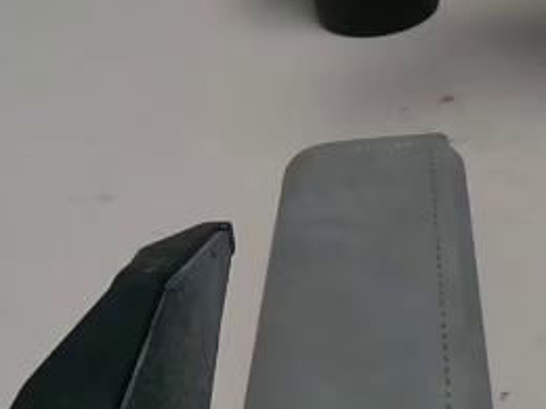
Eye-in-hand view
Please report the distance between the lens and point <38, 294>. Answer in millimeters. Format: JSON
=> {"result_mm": 278}
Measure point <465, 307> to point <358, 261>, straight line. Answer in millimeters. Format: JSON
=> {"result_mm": 31}
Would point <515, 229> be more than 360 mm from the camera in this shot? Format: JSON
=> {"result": false}
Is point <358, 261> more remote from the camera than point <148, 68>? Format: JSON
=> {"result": false}
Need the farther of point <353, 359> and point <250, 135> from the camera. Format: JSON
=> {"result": "point <250, 135>"}
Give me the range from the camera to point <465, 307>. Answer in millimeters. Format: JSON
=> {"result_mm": 203}
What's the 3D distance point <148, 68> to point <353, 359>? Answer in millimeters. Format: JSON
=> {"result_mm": 234}
